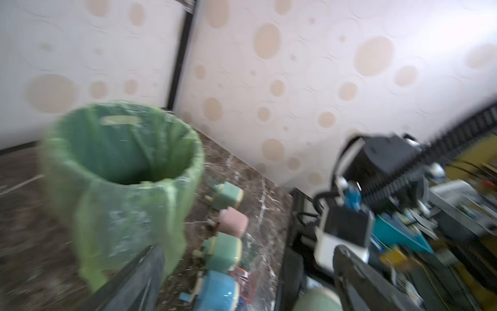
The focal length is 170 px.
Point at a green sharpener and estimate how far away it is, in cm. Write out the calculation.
Location: (226, 196)
Edges: (213, 191), (239, 204)
Size in the image = sqrt((239 - 213)^2 + (204 - 191)^2) = 29 px
Actual size: about 8.7 cm
Depth = focal length * actual size / size in the image = 170 * 8.7 / 29 = 51.0 cm
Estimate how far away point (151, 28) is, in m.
0.599
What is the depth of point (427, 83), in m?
0.530
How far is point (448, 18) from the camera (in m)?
0.466
